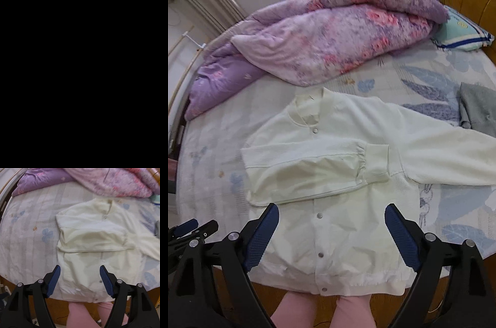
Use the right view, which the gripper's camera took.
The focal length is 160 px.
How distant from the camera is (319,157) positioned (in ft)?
1.44

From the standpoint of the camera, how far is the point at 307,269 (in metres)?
0.36

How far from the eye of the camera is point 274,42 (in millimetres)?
493

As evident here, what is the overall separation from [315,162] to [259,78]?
564 mm

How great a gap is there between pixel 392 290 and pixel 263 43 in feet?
3.45

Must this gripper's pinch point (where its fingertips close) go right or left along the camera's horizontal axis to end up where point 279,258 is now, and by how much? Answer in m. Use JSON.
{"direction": "left", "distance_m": 0.162}

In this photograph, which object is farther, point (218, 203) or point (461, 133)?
point (218, 203)

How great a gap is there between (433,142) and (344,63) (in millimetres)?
390

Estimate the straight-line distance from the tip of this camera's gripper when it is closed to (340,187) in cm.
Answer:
28.2

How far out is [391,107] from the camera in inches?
16.33

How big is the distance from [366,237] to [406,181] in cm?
17.2

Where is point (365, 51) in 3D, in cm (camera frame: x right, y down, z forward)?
(11.6, -39.1, 42.9)

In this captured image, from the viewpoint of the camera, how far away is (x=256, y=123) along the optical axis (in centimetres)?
56.0

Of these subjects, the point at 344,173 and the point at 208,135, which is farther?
the point at 208,135

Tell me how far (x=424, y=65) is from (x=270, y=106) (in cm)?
64.4

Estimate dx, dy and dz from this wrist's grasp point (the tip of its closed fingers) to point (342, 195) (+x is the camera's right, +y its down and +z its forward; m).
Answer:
(0.025, 0.045, 0.278)

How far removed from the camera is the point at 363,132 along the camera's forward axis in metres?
0.42

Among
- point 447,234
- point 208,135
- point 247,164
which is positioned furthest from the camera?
point 208,135

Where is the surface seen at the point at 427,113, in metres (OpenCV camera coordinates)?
(0.303, -0.162, 0.409)

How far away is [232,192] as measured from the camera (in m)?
0.52

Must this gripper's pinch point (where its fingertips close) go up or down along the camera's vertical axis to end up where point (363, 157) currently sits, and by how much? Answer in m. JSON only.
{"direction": "up", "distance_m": 0.054}

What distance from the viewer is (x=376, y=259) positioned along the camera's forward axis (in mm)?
326

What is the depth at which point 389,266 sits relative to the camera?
0.32m

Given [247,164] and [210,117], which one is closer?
[247,164]

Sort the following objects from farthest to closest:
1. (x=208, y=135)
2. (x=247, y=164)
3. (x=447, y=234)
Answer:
(x=208, y=135) > (x=247, y=164) > (x=447, y=234)

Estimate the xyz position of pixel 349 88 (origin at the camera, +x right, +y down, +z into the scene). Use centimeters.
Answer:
(6.1, -26.0, 49.4)

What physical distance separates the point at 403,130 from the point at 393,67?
0.921 ft
